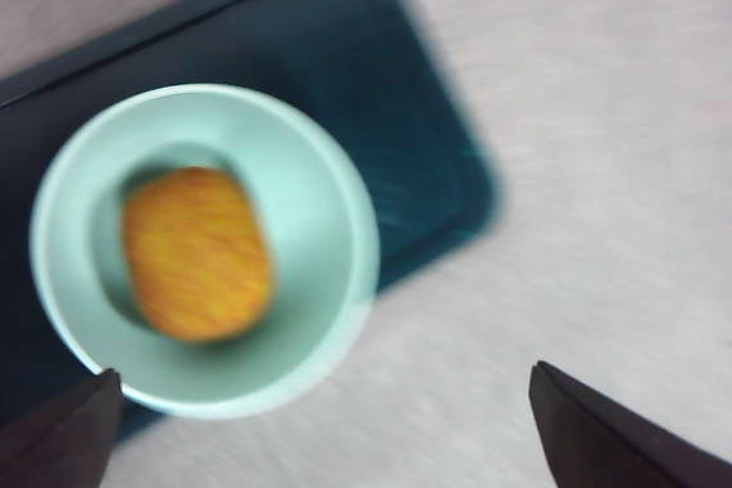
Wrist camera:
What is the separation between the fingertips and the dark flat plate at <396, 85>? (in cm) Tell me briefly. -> Looks like 19.9 centimetres.
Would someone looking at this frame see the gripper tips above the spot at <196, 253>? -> No.
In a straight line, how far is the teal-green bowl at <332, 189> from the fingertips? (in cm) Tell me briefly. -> Estimated at 12.0 centimetres.
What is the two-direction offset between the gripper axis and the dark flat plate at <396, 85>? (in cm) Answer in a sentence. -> You'd move 3.3 centimetres to the right and 4.1 centimetres up.
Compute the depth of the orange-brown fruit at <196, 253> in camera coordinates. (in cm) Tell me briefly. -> About 22.6 centimetres.
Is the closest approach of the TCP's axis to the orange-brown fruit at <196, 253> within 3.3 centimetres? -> No.
